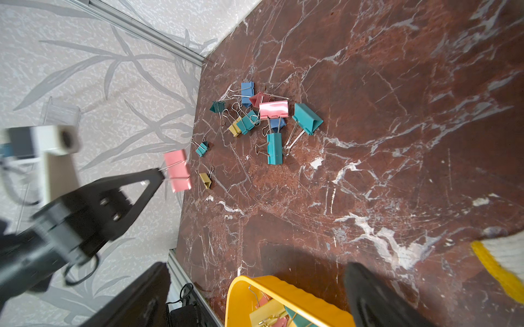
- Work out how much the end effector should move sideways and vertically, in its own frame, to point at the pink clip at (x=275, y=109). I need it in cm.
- Move 3.1 centimetres right and 2.5 centimetres up.
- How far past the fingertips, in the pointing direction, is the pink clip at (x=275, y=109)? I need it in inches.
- 10.4 inches in the pointing direction.
